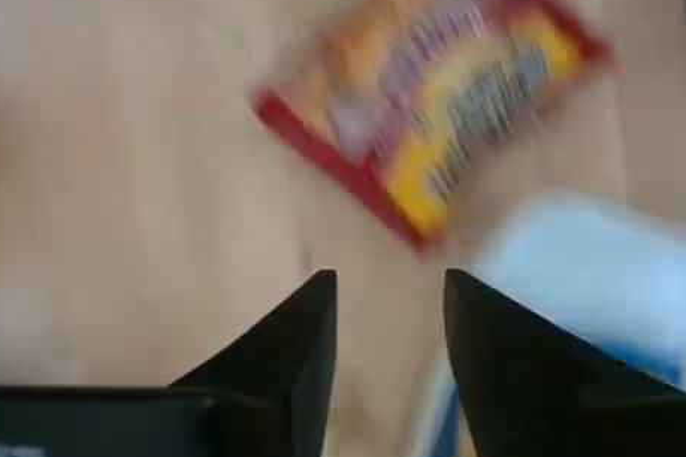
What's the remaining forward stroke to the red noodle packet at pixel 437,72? 15.3cm
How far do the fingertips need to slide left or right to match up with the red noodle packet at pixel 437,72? right: 3.6cm
